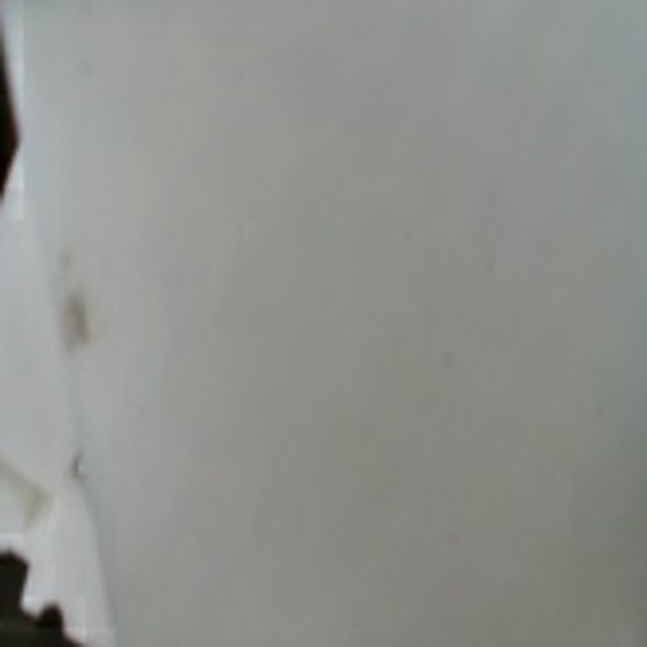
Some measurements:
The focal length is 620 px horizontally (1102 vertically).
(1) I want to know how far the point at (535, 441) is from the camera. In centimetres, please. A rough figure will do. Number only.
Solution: 6
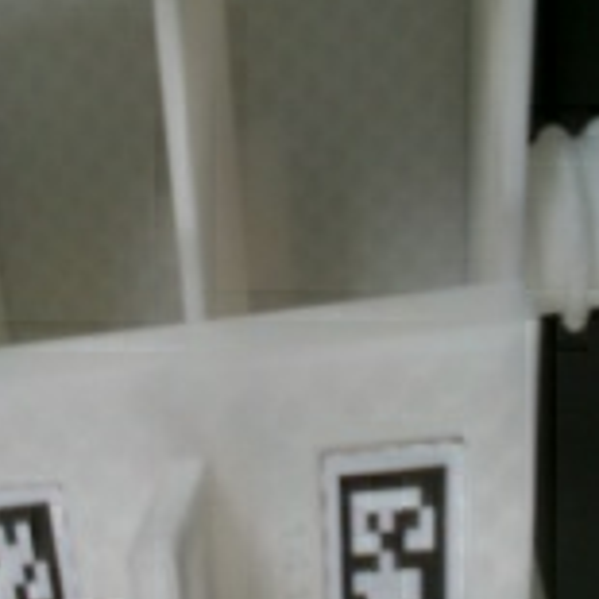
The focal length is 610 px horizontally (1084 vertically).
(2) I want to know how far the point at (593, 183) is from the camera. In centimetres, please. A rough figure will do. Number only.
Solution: 11
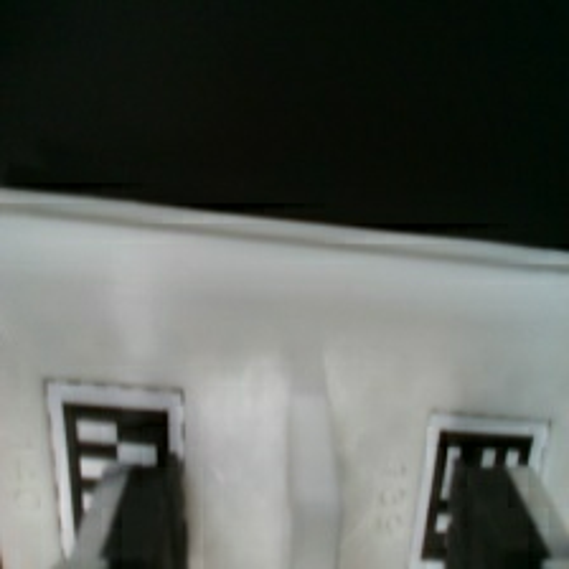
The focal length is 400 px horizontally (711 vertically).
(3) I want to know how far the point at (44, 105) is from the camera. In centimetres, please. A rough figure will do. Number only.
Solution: 8
